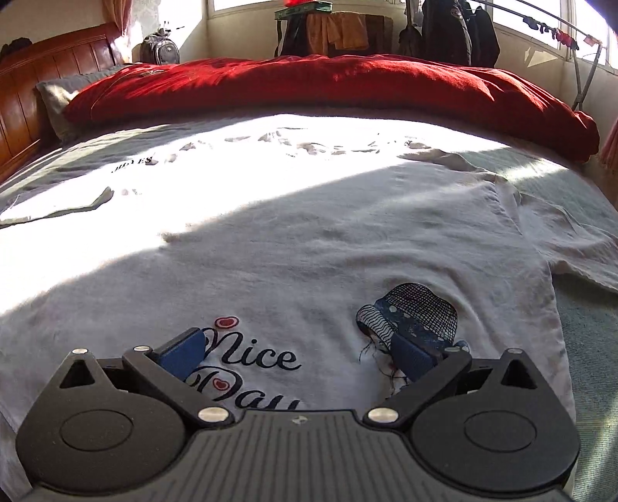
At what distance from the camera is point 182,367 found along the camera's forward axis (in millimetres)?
108

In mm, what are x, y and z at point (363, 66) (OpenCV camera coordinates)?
(146, -451, 527)

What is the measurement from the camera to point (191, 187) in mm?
296

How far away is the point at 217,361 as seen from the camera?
5.75 inches

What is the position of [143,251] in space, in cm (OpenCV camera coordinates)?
(-13.3, -1.2, 22.1)

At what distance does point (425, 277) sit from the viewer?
177 mm

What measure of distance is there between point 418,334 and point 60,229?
0.399 metres

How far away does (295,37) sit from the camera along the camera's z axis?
1.357 metres

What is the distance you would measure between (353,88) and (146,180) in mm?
470

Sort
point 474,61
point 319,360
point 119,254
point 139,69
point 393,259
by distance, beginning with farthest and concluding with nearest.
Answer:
1. point 474,61
2. point 139,69
3. point 119,254
4. point 393,259
5. point 319,360

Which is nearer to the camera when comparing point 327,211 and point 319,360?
point 319,360

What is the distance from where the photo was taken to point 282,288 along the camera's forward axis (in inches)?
7.14

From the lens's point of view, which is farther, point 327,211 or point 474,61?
point 474,61

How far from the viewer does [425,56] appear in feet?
3.806

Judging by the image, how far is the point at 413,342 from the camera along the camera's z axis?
0.111 meters

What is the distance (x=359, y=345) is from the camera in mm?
148

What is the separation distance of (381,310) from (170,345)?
116 mm

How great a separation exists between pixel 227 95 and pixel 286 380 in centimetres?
69.2

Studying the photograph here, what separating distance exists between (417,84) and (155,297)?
628 mm

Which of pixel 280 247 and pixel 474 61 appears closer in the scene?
pixel 280 247

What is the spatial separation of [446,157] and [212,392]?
0.360m

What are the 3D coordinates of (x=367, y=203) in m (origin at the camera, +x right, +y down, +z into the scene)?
(0.060, -0.055, 0.244)

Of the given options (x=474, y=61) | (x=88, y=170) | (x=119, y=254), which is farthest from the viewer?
(x=474, y=61)
